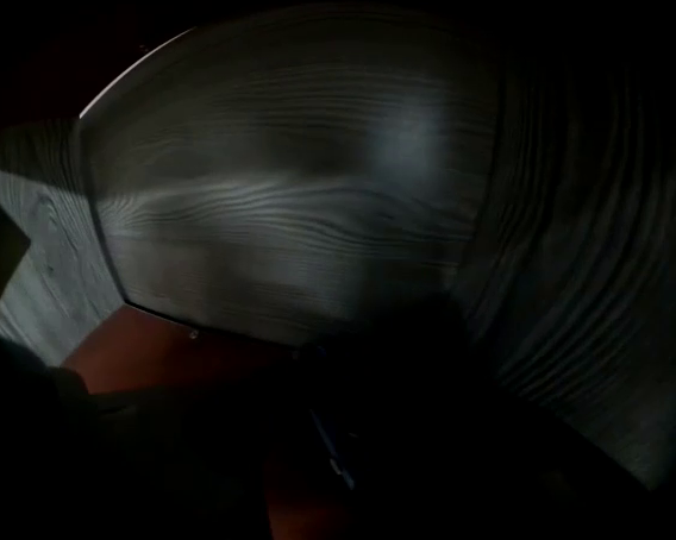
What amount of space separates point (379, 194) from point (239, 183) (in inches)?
2.48

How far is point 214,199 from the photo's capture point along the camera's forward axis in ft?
0.249

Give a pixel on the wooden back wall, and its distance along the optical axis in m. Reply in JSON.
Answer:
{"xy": [302, 190], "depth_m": 0.073}

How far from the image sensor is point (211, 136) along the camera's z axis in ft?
0.198

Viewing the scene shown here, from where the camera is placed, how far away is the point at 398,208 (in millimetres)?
74

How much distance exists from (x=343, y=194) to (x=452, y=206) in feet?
0.164

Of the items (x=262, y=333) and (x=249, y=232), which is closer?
(x=249, y=232)

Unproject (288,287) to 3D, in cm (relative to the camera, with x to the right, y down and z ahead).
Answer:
(-2.8, 1.0, 10.0)

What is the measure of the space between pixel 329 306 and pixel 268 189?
71mm

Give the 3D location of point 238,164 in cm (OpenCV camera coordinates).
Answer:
(-4.4, -4.8, 6.8)

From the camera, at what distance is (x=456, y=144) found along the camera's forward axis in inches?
2.30

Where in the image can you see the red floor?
(183, 363)

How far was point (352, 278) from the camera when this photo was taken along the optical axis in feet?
0.310

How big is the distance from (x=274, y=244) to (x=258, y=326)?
0.229ft

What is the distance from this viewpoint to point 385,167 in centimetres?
6.6

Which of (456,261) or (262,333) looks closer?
(456,261)

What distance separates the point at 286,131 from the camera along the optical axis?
6.1 centimetres

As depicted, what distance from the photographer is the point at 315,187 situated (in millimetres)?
72

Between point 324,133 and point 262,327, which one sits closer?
point 324,133
